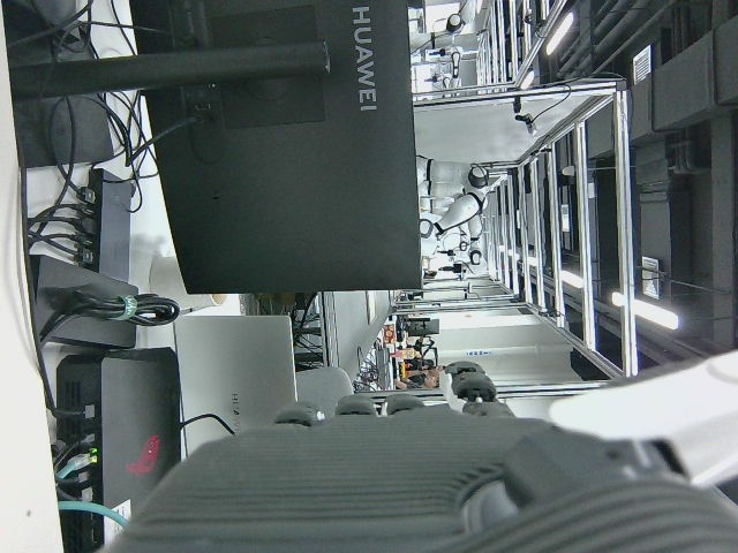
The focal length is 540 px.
For this image, determine the depth of the surface at (x=338, y=461). Round it.
10 cm
For this image, determine the depth of the surface at (x=346, y=516). Round it.
8 cm
For this image, determine the depth of the surface at (x=32, y=203). Round it.
60 cm
For this image, determine the depth of the surface at (x=175, y=43). Round it.
64 cm
